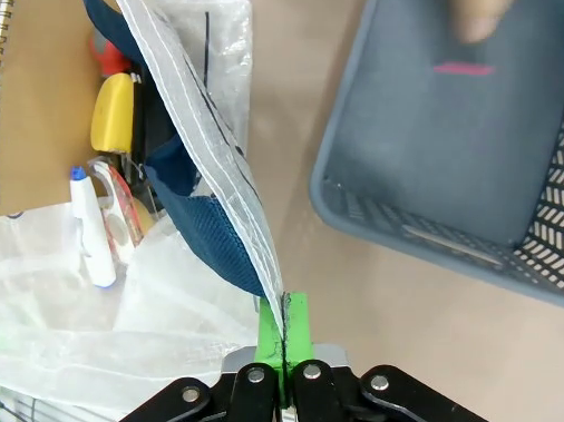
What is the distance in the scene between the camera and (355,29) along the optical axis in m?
0.320

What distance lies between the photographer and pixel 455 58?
1.042 feet

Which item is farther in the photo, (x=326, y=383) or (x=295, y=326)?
(x=295, y=326)

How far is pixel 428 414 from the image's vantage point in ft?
0.264

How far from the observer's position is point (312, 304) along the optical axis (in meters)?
0.355

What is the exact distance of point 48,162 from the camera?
0.253m

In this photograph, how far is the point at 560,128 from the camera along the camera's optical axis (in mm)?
317

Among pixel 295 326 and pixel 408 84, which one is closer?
pixel 295 326

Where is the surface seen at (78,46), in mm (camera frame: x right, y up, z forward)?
(-146, 121, 251)

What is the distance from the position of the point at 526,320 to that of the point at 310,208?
251 mm

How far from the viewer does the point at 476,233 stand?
1.112ft

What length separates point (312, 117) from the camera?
1.091 ft

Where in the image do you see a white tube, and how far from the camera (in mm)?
(91, 235), 288 mm

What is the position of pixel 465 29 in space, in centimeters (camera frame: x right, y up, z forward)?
(16.3, 16.3, 31.0)

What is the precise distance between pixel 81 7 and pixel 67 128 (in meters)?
0.091

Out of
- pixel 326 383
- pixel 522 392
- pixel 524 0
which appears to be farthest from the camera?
pixel 522 392

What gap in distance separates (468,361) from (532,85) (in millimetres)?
276

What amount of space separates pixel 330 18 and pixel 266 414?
0.321m
